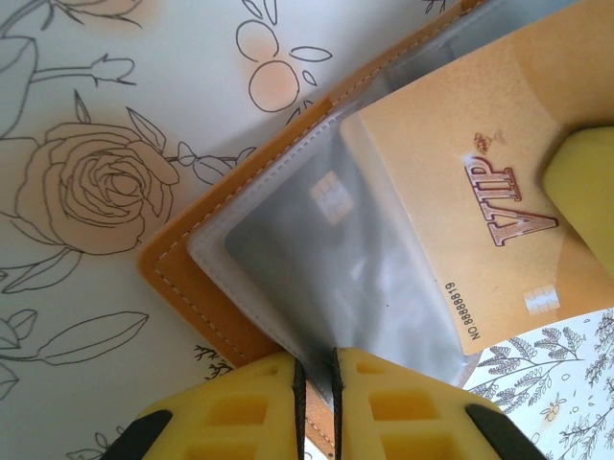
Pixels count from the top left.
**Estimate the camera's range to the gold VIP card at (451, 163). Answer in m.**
around 0.088 m

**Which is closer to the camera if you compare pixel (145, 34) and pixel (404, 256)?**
pixel (145, 34)

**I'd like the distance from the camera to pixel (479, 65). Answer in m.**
around 0.075 m

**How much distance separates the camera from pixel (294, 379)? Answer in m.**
around 0.076 m

